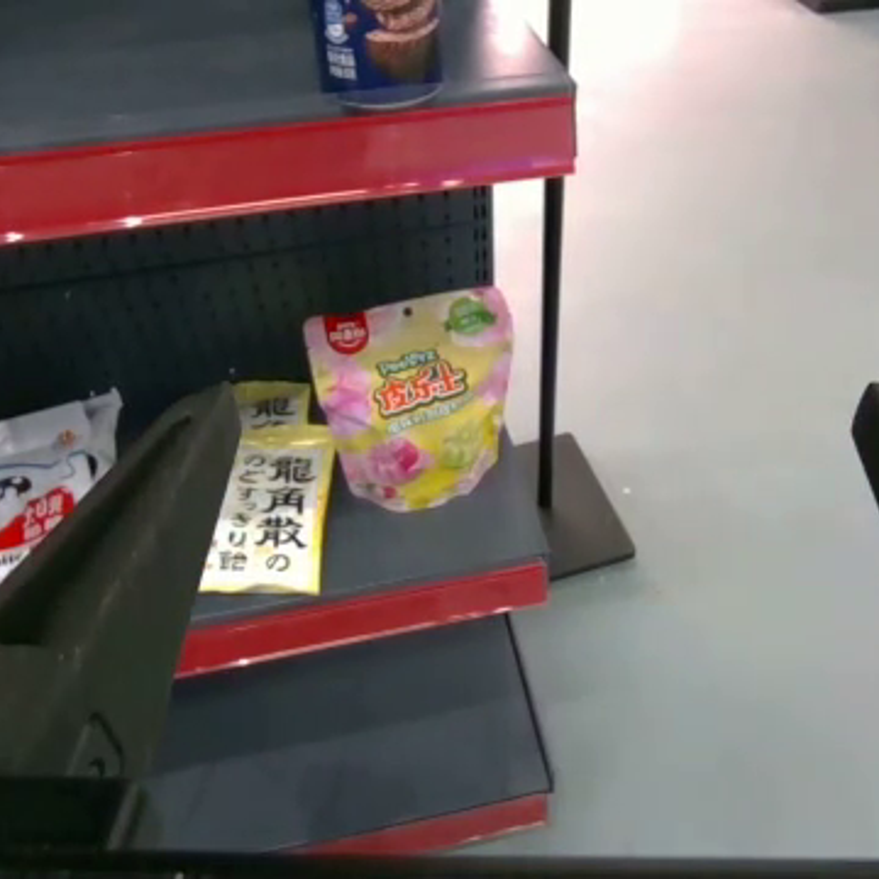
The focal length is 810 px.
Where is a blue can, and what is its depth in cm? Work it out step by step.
Position in the image: (372, 64)
Endpoints: (321, 54), (438, 54)
Span in pixels = 438 - 321 = 117 px
Actual span ≈ 5.6 cm
Distance = focal length × actual span / span in pixels = 810 × 5.6 / 117 = 38.8 cm
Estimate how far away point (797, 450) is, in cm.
158.0
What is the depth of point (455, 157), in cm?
41.2
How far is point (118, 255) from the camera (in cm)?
75.0
